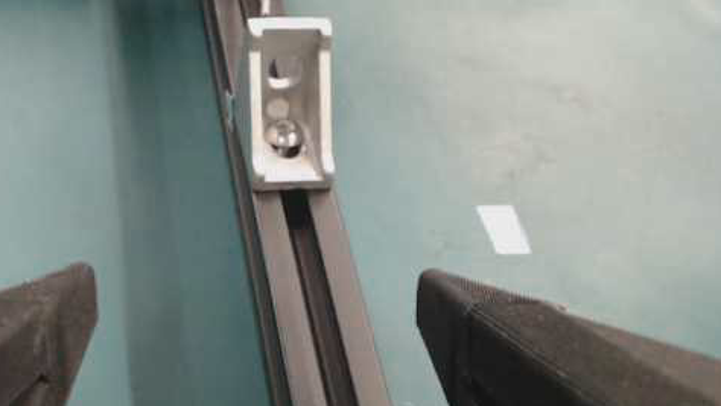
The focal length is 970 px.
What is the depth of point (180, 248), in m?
0.249
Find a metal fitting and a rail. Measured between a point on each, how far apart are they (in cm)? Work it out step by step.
Metal fitting: pixel (291, 102), depth ≈ 22.5 cm
Rail: pixel (321, 347), depth ≈ 19.1 cm
Difference across the image ≈ 5.4 cm
Depth difference = 22.5 − 19.1 = 3.4 cm
Straight-line distance = √(difference across the image² + depth difference²) = √(5.4² + 3.4²) = 6.4 cm
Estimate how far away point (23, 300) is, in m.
0.143
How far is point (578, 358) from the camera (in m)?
0.110
